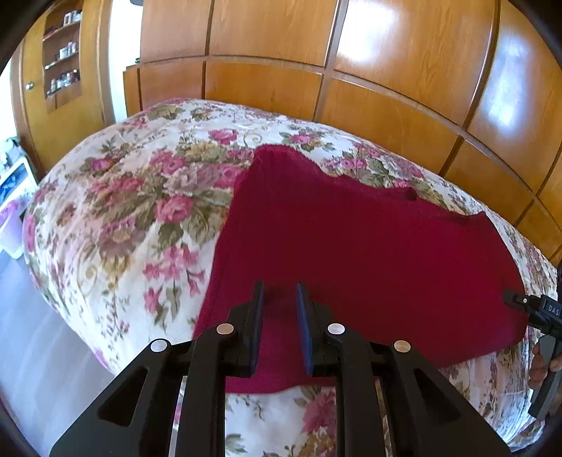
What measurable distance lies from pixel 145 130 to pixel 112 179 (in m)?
0.150

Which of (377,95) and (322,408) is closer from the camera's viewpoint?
(322,408)

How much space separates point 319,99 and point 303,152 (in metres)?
0.265

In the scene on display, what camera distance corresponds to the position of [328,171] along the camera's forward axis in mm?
321

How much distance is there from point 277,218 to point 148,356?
6.20 inches

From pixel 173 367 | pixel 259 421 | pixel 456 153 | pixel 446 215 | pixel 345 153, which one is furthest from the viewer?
pixel 456 153

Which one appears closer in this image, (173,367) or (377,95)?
(173,367)

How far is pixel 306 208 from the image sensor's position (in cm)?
21.0

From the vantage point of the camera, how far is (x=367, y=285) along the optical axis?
0.170 meters

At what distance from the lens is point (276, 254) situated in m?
0.175

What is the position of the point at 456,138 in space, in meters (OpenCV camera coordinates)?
(0.457, -0.253, 0.387)

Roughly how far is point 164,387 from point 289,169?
23.2 centimetres

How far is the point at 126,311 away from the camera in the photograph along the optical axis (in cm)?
13.9

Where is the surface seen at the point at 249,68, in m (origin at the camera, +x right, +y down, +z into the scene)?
(-0.089, -0.468, 0.473)

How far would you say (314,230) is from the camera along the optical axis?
0.197 metres

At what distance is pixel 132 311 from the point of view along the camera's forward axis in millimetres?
140

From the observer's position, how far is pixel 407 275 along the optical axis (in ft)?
0.597

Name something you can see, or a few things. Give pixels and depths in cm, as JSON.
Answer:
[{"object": "dark red knitted garment", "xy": [351, 246], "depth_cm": 19.3}, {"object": "flowered bedspread", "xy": [123, 210], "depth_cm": 20.4}, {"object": "wooden panelled wardrobe", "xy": [386, 70], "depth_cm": 36.2}]
